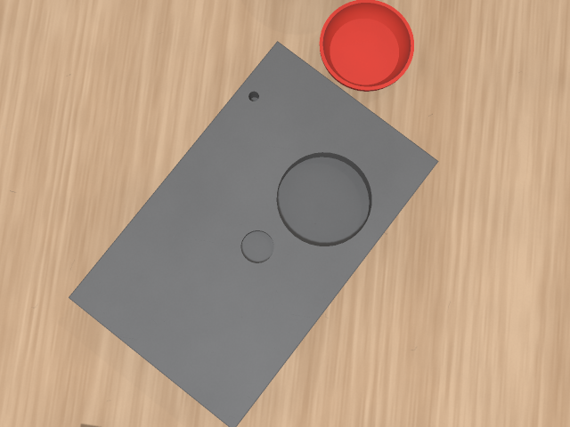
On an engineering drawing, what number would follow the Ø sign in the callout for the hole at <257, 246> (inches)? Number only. 0.6
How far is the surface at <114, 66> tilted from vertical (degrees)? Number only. 90
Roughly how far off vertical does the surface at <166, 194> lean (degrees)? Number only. 90
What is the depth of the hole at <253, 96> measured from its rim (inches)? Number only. 0.4
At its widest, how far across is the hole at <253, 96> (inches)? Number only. 0.2
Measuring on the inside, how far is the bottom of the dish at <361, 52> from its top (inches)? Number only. 0.4
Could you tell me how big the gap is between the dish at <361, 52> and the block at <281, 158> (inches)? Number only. 0.4
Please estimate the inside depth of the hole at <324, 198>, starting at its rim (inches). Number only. 0.4
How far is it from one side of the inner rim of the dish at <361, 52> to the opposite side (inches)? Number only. 1.9
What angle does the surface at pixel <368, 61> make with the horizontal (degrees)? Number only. 0
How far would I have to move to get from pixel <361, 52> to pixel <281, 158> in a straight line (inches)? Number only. 3.6
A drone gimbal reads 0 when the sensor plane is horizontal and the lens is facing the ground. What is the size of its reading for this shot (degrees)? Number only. 8
